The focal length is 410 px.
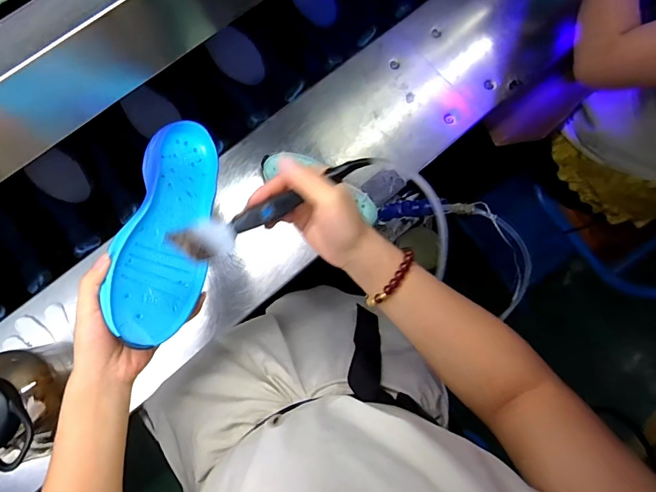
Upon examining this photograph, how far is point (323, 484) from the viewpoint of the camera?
0.238 m

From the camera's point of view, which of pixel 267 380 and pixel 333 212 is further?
pixel 267 380

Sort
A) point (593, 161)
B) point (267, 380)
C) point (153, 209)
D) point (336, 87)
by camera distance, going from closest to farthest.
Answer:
point (153, 209), point (267, 380), point (336, 87), point (593, 161)

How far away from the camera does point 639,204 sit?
931 millimetres

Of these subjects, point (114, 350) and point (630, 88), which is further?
point (630, 88)

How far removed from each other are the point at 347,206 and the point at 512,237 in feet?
1.030

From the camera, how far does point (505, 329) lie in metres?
0.374

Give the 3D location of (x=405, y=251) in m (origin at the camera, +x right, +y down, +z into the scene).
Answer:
(0.062, 0.003, 0.366)

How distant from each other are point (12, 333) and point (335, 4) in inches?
31.99

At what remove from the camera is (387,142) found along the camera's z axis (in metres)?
0.734

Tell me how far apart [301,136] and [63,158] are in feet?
1.342

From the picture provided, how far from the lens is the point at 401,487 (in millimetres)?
240

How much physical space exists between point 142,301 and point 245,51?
1.784ft

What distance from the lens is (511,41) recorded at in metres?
0.839

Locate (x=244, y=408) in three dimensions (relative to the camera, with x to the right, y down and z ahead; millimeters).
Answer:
(-89, 164, 429)

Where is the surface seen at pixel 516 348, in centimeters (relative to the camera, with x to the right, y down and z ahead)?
(14.9, 8.1, 37.0)

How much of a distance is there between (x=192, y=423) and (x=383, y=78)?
633 mm

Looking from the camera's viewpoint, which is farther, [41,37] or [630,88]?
[630,88]

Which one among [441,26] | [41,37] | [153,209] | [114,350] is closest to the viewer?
[41,37]

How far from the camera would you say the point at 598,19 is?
0.717 metres

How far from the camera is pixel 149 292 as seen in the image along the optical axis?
1.203ft

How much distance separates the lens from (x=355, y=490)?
0.772ft

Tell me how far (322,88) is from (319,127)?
0.245 feet
